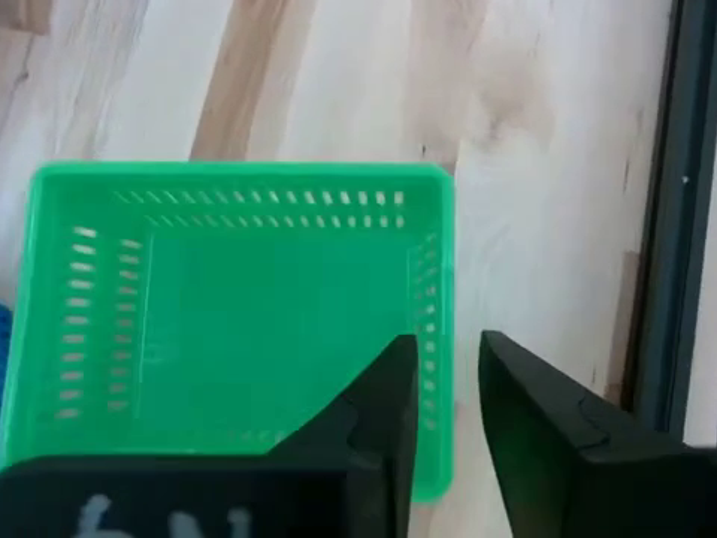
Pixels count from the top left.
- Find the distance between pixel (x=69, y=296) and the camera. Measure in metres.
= 0.191
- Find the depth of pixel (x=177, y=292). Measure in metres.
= 0.236
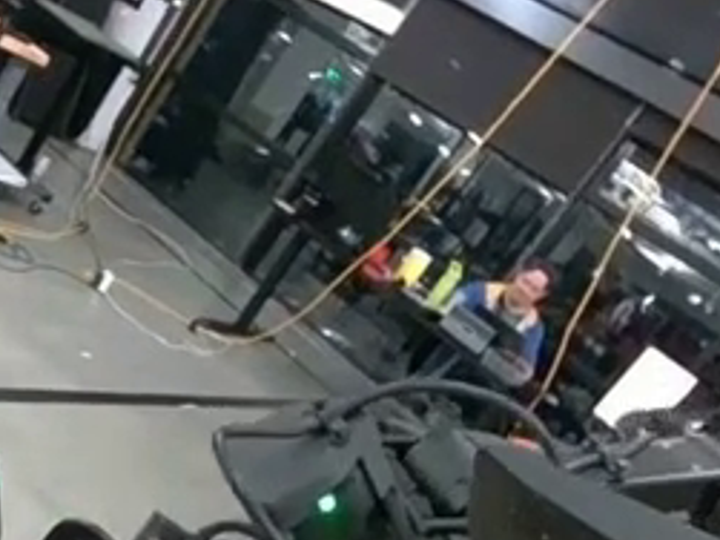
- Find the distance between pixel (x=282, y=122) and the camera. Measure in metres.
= 5.233
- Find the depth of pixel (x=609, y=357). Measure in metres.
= 4.819
